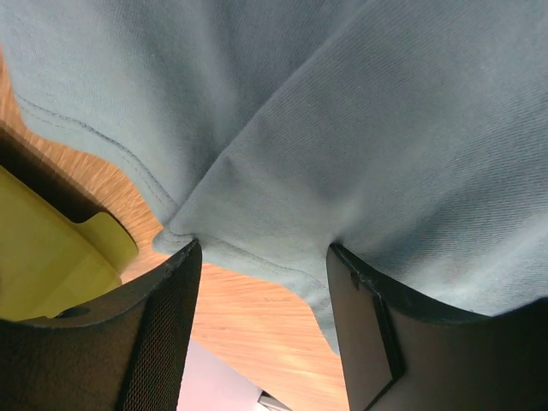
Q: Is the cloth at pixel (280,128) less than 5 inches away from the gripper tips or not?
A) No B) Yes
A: B
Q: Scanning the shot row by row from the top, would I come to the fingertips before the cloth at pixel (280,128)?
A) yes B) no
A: B
